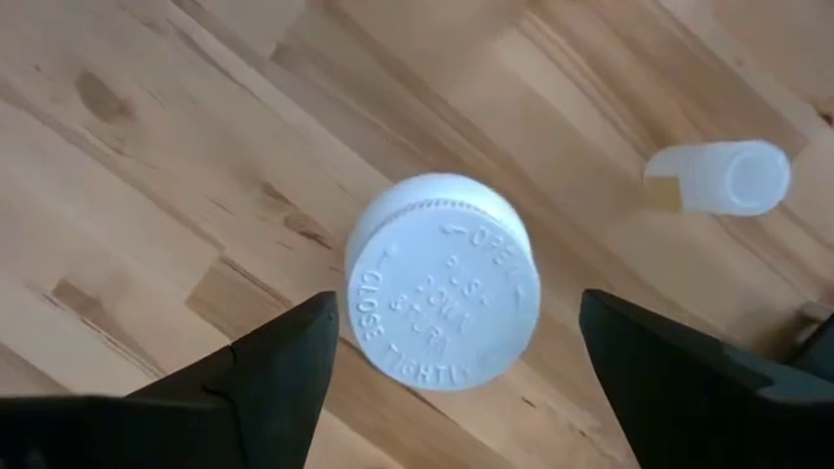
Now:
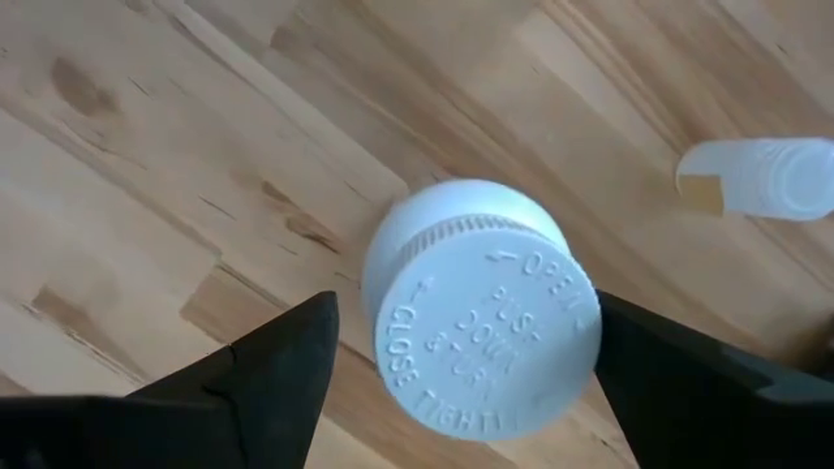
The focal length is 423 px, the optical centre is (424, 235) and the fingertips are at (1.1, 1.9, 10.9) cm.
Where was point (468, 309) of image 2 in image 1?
[426, 275]
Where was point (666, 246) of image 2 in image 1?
[636, 244]
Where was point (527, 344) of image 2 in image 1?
[475, 307]
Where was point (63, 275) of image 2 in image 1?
[79, 268]
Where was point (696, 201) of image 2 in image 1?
[658, 200]
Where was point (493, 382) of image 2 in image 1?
[447, 339]
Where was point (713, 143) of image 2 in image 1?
[674, 148]
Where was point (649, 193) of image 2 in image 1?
[619, 195]
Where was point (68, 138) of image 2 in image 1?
[90, 144]
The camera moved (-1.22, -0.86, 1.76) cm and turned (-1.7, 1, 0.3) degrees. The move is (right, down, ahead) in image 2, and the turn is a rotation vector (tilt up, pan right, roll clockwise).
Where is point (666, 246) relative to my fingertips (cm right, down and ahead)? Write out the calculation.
Match in image 1: (636, 244)
Lens distortion: small
Corrected for the turn = (636, 244) rotated by (1.7, -1, -0.3) degrees = (627, 230)
Shift in x = 627 - 666 = -39 px
Pixels from centre = 627 - 424 = 203 px
Depth = (focal length × move right - pixels from centre × move ahead) / shift = (423 × (-1.22) - 203 × 1.76) / (-39) = (-516.06 - 357.28) / (-39) = -873.34 / (-39) = 22.4 cm
Right of the camera = (x - centre x) × depth / focal length = (666 - 424) × 22.4 / 423 = 12.8 cm
Down from the camera = (y - centre y) × depth / focal length = (246 - 235) × 22.4 / 423 = 0.6 cm
Offset = (right, down, depth) - fingertips = (12.8, 0.6, 22.4) - (1.1, 1.9, 10.9) = (11.7, -1.3, 11.5) cm
Between the fingers? no
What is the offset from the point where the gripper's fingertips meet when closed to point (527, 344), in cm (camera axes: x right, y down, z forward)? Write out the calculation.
Match in image 1: (475, 307)
Lens distortion: small
Corrected for the turn = (475, 307) rotated by (1.7, -1, -0.3) degrees = (468, 294)
Shift in x = 468 - 527 = -59 px
Pixels from centre = 468 - 424 = 44 px
Depth = (focal length × move right - pixels from centre × move ahead) / shift = (423 × (-1.22) - 44 × 1.76) / (-59) = (-516.06 - 77.44) / (-59) = -593.5 / (-59) = 10.1 cm
Right of the camera = (x - centre x) × depth / focal length = (527 - 424) × 10.1 / 423 = 2.5 cm
Down from the camera = (y - centre y) × depth / focal length = (344 - 235) × 10.1 / 423 = 2.6 cm
Offset = (right, down, depth) - fingertips = (2.5, 2.6, 10.1) - (1.1, 1.9, 10.9) = (1.4, 0.7, -0.8) cm
Between the fingers? yes
